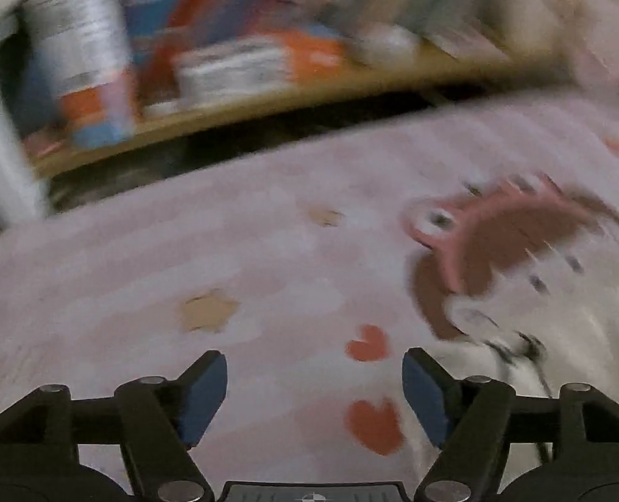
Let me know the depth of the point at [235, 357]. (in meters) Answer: 0.250
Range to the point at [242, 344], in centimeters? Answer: 25.7
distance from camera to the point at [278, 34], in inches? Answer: 15.4
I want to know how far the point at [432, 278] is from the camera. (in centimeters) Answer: 27.7
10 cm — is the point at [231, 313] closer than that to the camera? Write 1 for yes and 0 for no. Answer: 0
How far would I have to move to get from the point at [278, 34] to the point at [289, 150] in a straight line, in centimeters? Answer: 11.6
